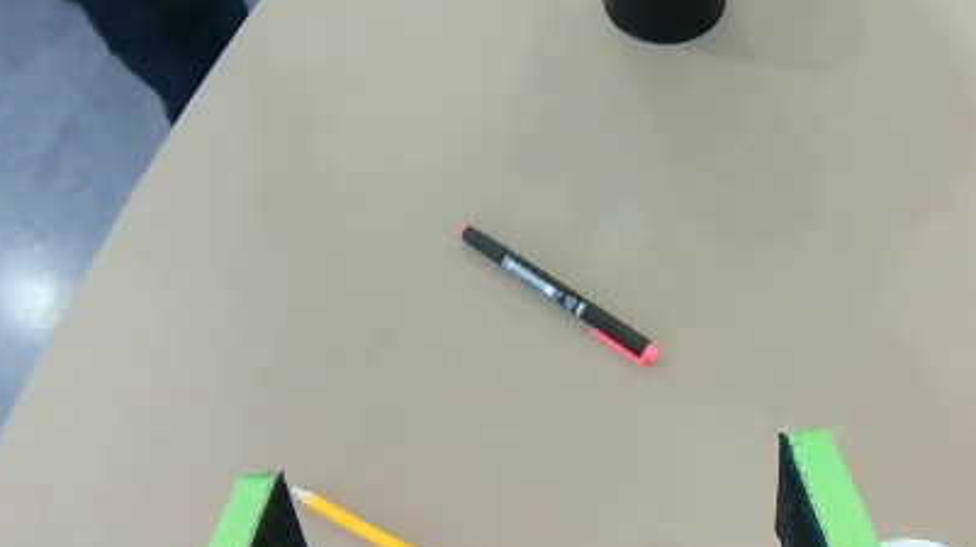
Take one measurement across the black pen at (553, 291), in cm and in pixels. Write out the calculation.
True size ~ 13.5 cm
Edge pixels: (462, 231), (656, 360)
Apparent size = sqrt((656 - 462)**2 + (360 - 231)**2) = 233 px
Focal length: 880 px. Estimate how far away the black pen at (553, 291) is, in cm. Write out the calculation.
Depth = focal length * true size / apparent size = 880 * 13.5 / 233 = 51.0 cm
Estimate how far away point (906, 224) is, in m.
0.488
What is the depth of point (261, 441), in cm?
48.4
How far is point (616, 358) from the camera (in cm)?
47.9
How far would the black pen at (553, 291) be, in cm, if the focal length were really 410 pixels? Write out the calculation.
Depth = focal length * true size / apparent size = 410 * 13.5 / 233 = 23.8 cm
